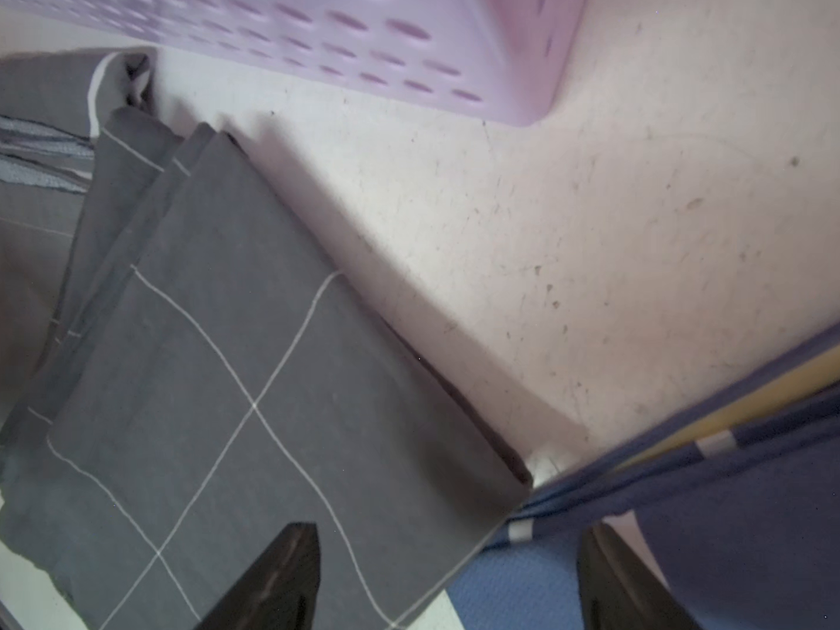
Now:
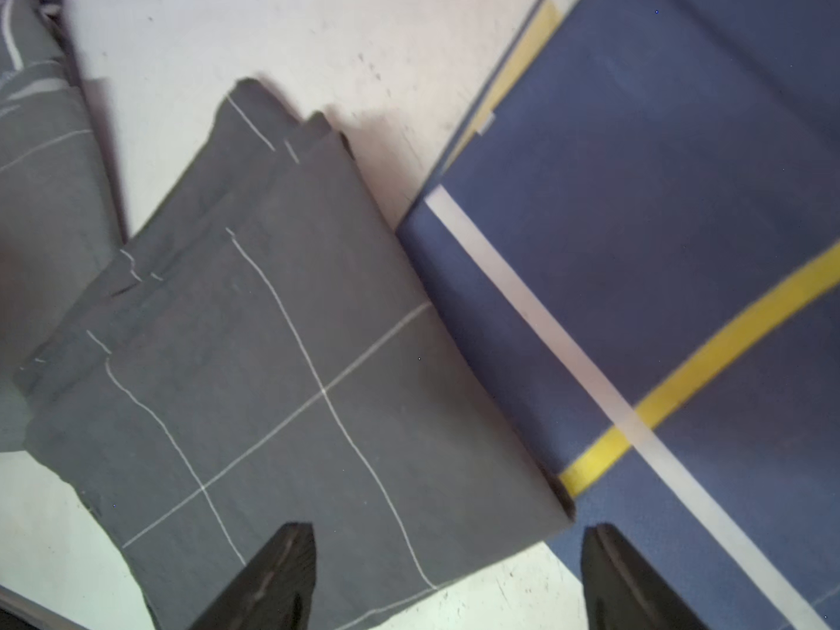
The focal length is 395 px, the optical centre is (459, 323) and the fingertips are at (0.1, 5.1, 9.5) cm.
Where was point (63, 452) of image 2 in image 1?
[29, 536]
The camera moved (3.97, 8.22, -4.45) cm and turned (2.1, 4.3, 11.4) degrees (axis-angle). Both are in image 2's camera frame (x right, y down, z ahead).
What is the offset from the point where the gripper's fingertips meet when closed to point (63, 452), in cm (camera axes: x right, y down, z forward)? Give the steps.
Match in image 1: (29, 536)
Lens distortion: small
With the camera's turn undone = (29, 536) rotated by (-2.1, -4.3, -11.4) degrees = (6, 669)
Disparity in y = 669 - 452 = 217 px
Pixels from centre = 669 - 323 = 346 px
Depth = (focal length * move down - pixels from centre * move ahead) / disparity = (395 * 8.22 - 346 * (-4.45)) / 217 = (3246.9 - (-1539.7)) / 217 = 4786.6 / 217 = 22.1 cm
Right of the camera ~ -22.3 cm
Down from the camera ~ 6.8 cm
Offset = (right, down, depth) - fingertips = (-22.3, 6.8, 22.1) - (0.1, 5.1, 9.5) = (-22.4, 1.7, 12.6) cm
Would closing now pinch that exact spot? no
